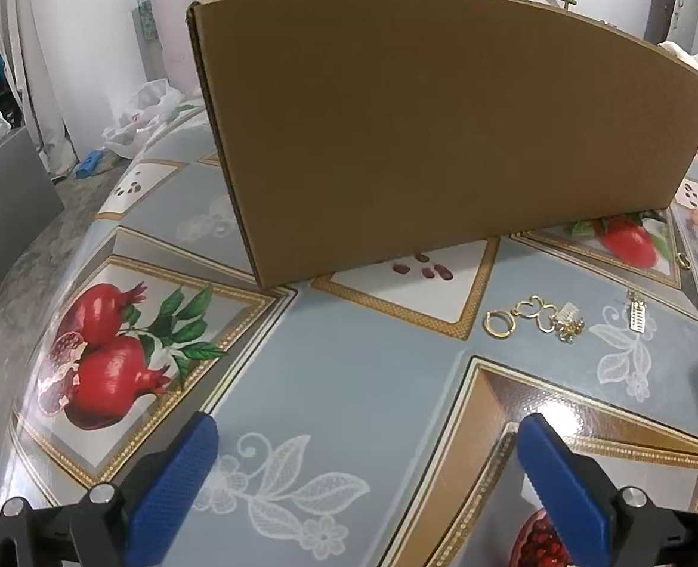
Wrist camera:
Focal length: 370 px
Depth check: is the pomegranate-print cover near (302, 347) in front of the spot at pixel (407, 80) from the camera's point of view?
no

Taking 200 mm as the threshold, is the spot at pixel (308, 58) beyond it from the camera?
no

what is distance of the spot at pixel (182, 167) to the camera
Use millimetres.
233 mm

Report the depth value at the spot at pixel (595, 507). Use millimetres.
55 mm

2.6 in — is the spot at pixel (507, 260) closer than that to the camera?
no

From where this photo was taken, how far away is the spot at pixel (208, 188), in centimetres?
21.0 cm

